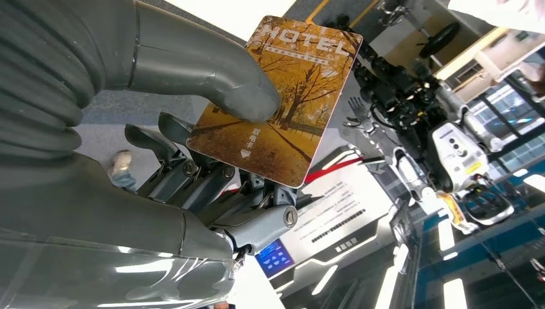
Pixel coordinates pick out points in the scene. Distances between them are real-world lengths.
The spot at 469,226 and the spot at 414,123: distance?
0.75 metres

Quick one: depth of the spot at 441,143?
1.74 metres

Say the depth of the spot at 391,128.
1.93 metres

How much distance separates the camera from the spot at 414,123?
1.91 metres

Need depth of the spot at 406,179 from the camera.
1.77 metres

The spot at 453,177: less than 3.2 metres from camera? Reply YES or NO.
YES

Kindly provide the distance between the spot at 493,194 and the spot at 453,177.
0.32 metres

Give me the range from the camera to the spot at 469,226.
1.77 metres

